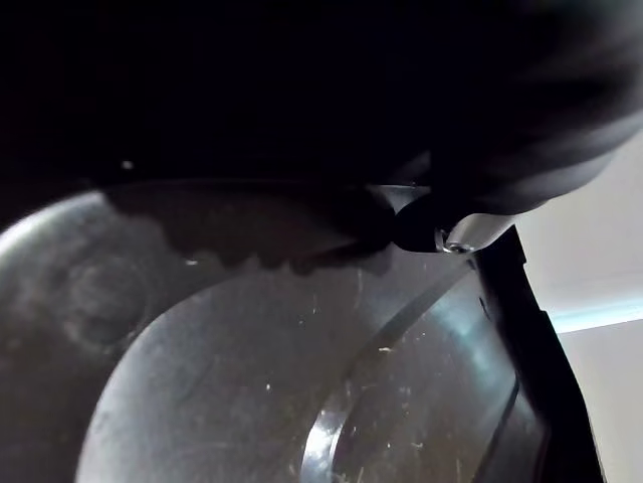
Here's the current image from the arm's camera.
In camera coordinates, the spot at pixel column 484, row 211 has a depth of 7.2 cm.
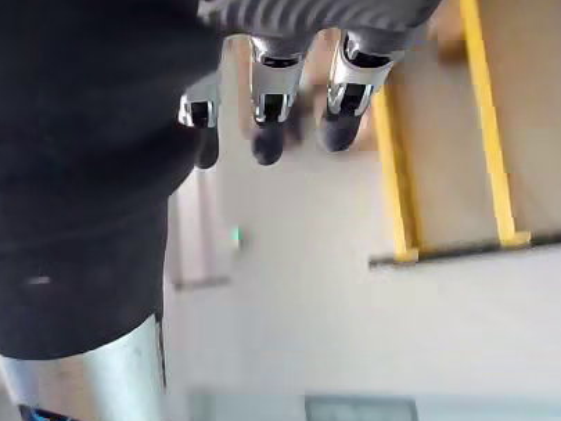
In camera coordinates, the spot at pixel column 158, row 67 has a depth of 5.0 cm.
